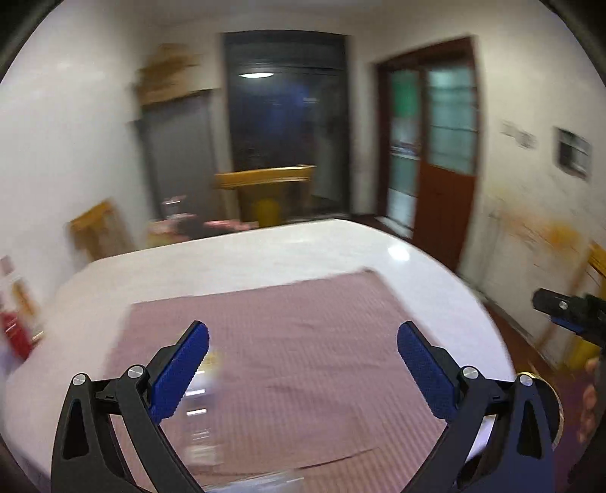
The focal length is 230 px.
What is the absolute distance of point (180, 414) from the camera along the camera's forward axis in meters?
0.242

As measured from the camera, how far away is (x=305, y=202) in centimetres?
102.4

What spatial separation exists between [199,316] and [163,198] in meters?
1.655

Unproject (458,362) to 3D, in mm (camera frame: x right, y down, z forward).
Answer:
(258, 175, 296)

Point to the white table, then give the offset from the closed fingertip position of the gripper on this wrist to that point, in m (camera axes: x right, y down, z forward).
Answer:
(265,246), offset (-0.112, -0.067, 0.567)

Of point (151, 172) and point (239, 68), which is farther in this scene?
point (239, 68)

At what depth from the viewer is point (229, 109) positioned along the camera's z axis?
2.095 m

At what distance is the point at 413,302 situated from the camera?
0.441 meters

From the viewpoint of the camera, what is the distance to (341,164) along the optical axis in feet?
8.875

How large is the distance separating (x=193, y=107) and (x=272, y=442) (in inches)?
77.55

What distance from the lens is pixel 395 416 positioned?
0.239 metres

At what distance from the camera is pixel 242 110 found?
2.205 meters

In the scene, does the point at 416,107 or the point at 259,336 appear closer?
the point at 259,336

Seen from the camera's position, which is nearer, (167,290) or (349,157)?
(167,290)

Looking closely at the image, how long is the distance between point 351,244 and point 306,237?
0.475 feet

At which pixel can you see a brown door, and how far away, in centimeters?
(443,162), 183.3 centimeters

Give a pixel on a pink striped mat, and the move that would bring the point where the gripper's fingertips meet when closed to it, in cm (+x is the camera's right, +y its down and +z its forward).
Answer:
(288, 341), offset (-2.3, 10.7, 24.5)

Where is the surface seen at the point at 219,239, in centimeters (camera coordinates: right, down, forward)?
(-28.1, -5.8, 75.7)

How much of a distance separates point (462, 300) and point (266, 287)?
1.471 feet

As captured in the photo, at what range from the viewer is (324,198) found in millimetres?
3072
